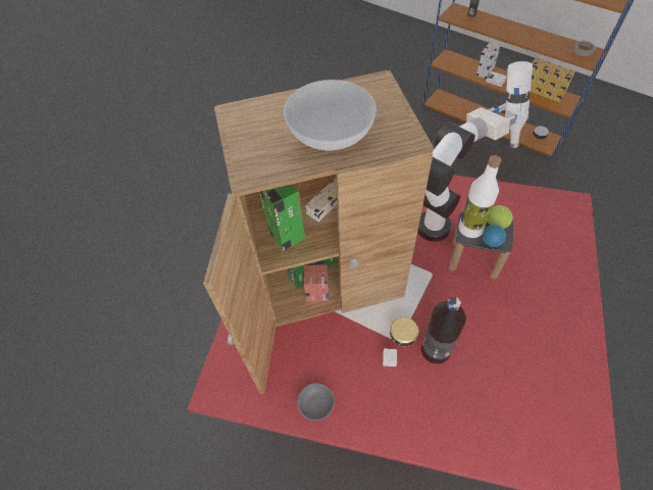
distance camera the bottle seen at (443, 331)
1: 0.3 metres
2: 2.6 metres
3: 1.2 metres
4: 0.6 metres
3
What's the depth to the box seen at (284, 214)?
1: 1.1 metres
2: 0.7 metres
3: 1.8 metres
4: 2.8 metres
1
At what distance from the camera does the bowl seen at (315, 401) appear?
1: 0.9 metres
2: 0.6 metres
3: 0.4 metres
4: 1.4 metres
4
